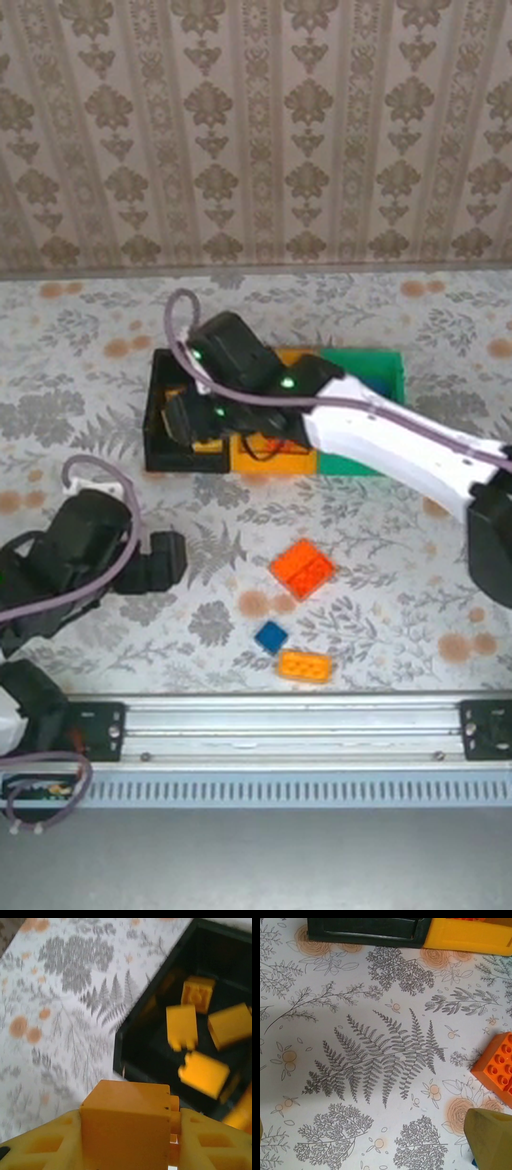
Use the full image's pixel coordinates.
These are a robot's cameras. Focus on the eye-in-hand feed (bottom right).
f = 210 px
Operator: sideways + vertical offset from gripper axis to the orange-yellow bin at x=475, y=933
No need to be exact.
Robot: 12 cm right, then 8 cm up
Operator: How far to go forward till I'm level with the orange-yellow bin at x=475, y=933? No need to be exact.
Robot: 18 cm
